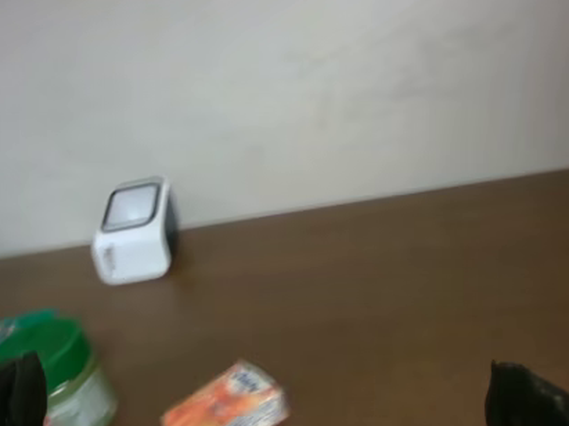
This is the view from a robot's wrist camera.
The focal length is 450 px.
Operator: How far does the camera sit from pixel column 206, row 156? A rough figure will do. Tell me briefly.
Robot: Pixel column 206, row 156 sits 62 cm from the camera.
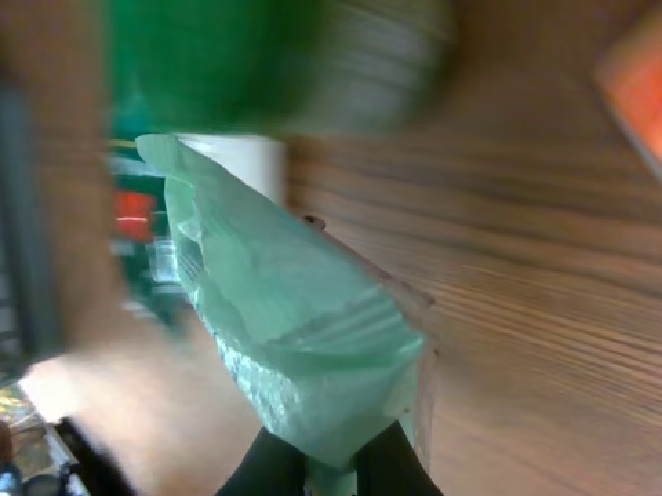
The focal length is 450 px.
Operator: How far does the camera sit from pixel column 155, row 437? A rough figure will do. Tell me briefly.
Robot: Pixel column 155, row 437 sits 37 cm from the camera.
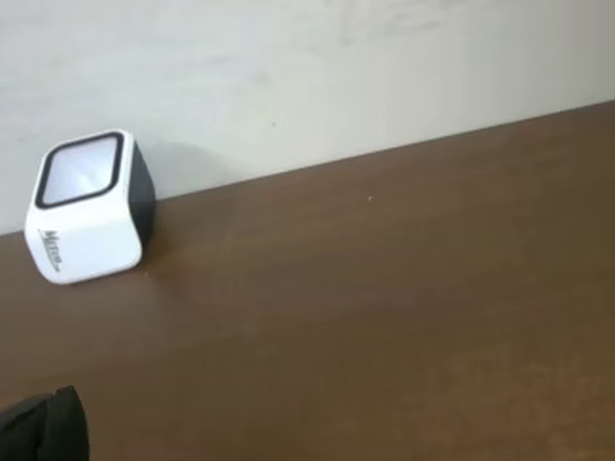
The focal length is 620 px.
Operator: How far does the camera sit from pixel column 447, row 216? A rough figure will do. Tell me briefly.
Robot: Pixel column 447, row 216 sits 49 cm from the camera.
